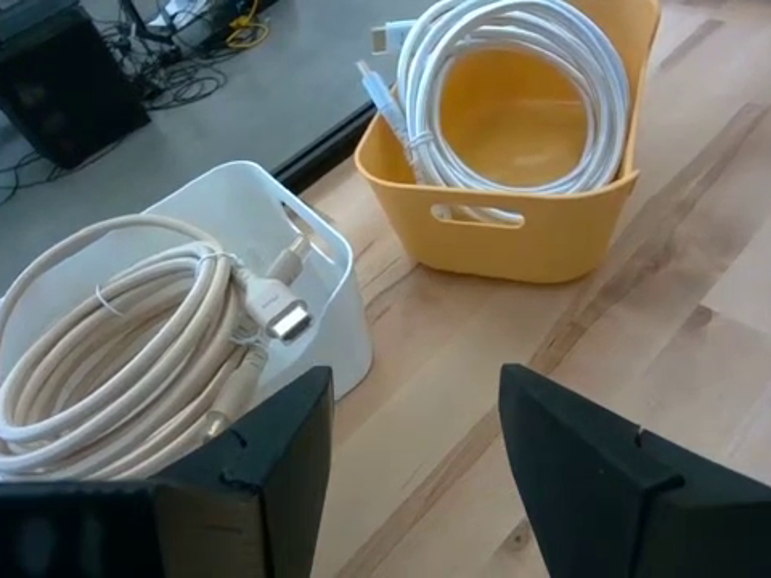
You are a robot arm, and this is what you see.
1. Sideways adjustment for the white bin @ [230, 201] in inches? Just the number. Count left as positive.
+3.7
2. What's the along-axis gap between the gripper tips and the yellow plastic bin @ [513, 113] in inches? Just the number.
12.8
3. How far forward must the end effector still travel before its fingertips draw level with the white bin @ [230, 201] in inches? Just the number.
8.5
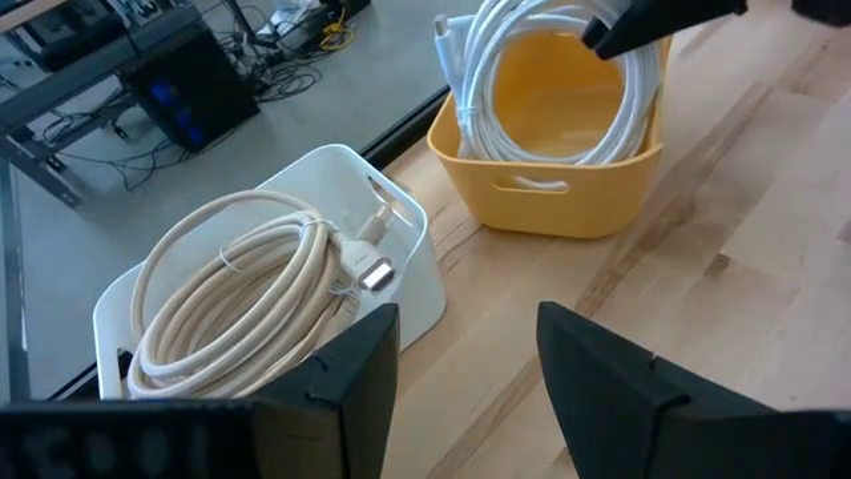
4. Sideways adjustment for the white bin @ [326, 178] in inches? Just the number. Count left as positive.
+3.4
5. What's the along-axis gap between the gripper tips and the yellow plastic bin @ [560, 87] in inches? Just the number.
12.9
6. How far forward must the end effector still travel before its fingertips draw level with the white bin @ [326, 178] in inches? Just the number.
8.6
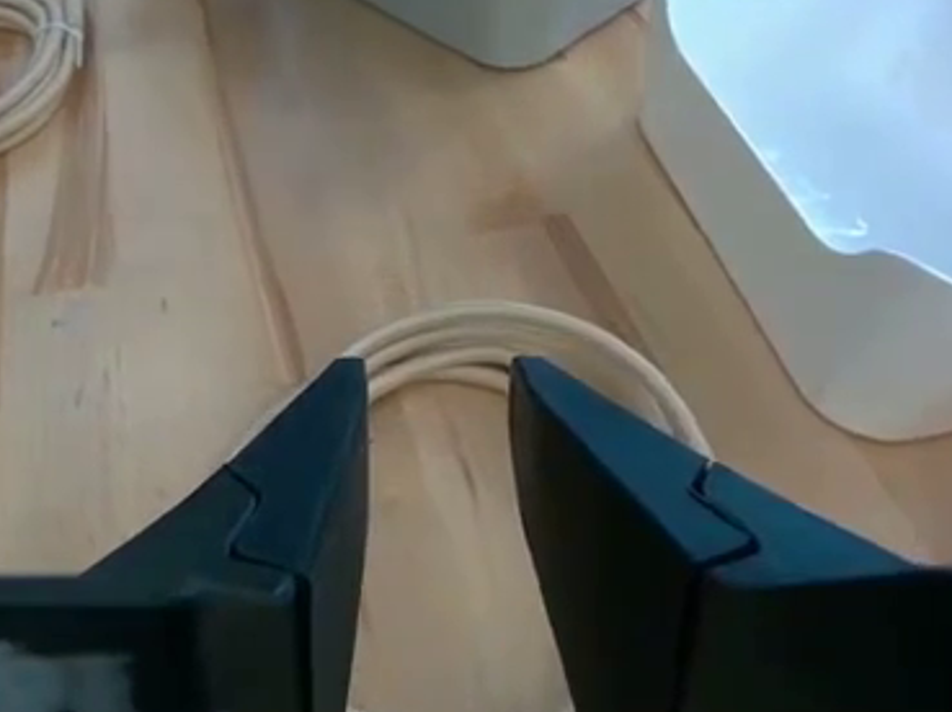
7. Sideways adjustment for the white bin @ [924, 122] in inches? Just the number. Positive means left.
-8.7
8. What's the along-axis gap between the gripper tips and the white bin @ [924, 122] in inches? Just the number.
10.1
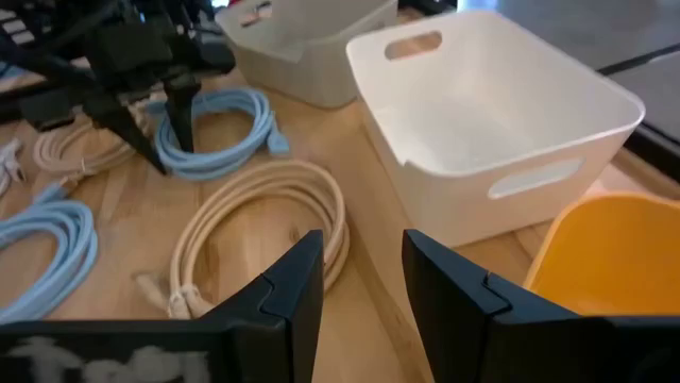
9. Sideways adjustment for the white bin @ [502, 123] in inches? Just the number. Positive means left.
-5.5
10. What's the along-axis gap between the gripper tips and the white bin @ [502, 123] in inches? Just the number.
8.7
